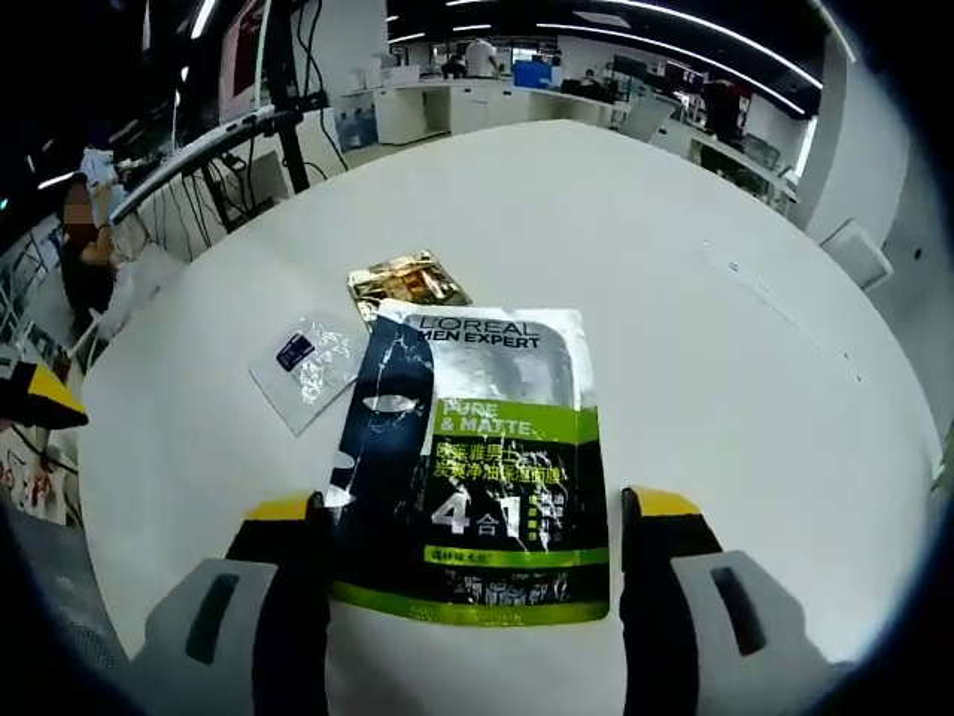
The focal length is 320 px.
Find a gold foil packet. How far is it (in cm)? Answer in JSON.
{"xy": [400, 281], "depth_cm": 20.4}
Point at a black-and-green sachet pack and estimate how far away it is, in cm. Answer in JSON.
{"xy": [470, 464], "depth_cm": 12.6}
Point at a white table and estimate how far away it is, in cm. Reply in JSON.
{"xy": [702, 179], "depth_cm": 44.2}
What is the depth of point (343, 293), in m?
0.202
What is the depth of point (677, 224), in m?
0.280
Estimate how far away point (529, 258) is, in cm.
22.3
